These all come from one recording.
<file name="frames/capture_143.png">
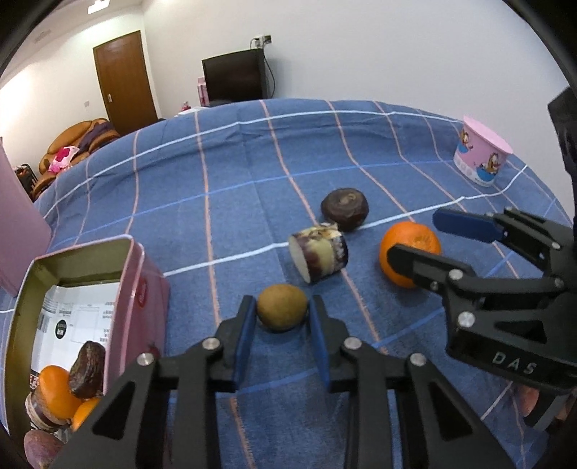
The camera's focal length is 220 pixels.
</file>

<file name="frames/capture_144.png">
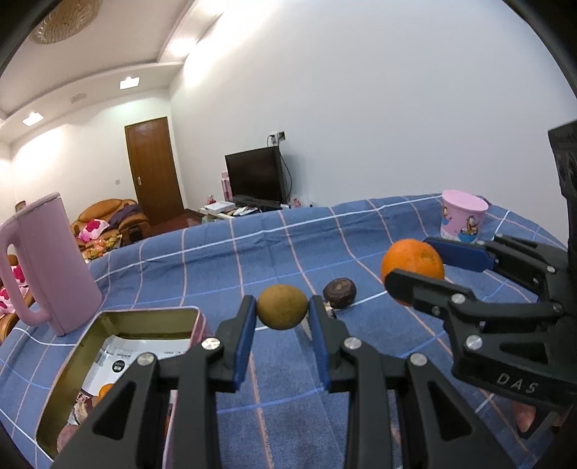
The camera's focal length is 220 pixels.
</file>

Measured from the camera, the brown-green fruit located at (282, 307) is 0.111 m away.
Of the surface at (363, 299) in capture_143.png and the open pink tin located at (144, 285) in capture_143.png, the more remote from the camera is the surface at (363, 299) in capture_143.png.
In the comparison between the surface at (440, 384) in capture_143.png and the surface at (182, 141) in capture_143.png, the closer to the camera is the surface at (440, 384) in capture_143.png.
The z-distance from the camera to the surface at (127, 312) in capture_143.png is 0.087 m.
